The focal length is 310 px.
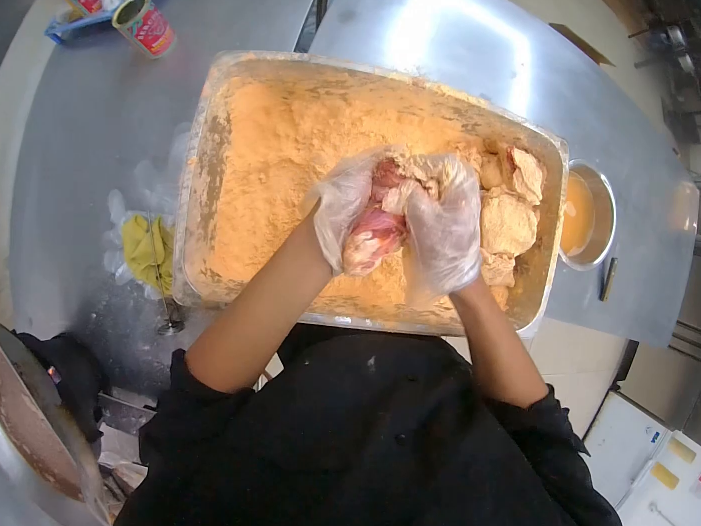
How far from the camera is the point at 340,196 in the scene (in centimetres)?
25.0

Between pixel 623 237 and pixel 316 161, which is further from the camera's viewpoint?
pixel 623 237

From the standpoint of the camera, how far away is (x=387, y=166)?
25.4cm

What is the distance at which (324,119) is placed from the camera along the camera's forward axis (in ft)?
1.431

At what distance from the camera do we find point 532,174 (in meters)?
0.385

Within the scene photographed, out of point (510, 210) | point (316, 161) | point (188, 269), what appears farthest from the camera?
point (316, 161)

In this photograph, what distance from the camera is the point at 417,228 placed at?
0.803 feet

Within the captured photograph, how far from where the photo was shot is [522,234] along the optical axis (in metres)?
0.409

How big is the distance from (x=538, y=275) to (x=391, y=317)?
254 millimetres

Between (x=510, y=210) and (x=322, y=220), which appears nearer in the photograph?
(x=322, y=220)

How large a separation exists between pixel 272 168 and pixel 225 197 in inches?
3.34

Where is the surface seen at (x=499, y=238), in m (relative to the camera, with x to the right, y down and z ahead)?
(0.221, -0.039, 0.421)

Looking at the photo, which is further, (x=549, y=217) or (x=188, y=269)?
(x=549, y=217)

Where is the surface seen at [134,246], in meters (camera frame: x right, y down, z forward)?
(-0.376, -0.034, 0.436)

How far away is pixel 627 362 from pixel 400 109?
3.001 meters

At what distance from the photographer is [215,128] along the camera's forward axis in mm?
347

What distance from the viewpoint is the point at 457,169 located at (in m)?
0.233

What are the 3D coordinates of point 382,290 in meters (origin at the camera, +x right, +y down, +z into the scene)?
(0.048, 0.041, 0.457)

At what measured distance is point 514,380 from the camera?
0.284 m

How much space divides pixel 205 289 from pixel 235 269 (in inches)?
4.10

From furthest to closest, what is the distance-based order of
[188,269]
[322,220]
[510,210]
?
1. [510,210]
2. [188,269]
3. [322,220]

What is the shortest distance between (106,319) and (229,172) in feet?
1.322

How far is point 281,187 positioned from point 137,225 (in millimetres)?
260
